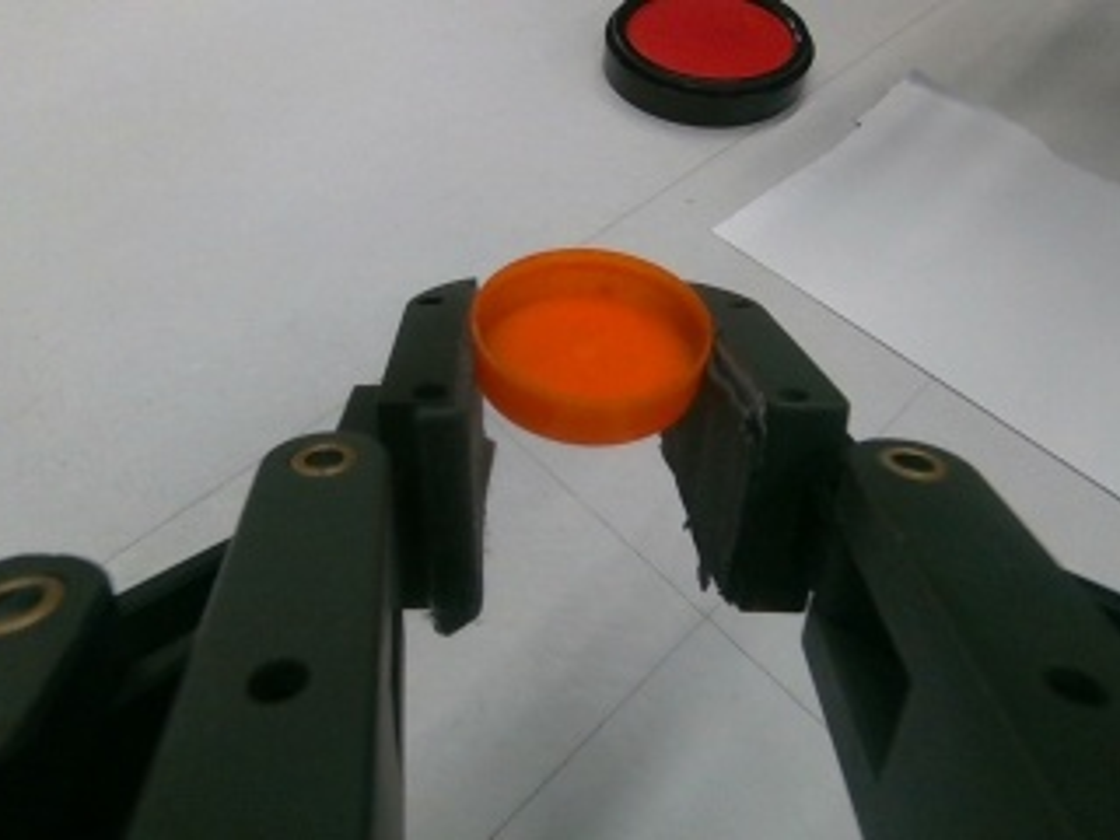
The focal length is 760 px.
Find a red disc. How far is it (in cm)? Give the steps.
Pixel: (712, 40)
Opposite edges: (631, 40), (792, 40)
Span in pixels = 792 - 631 = 161 px
Actual span ≈ 5.4 cm
Depth = focal length * actual span / span in pixels = 760 * 5.4 / 161 = 25.5 cm
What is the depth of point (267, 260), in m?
0.209
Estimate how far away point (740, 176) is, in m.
0.230
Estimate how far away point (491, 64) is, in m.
0.263
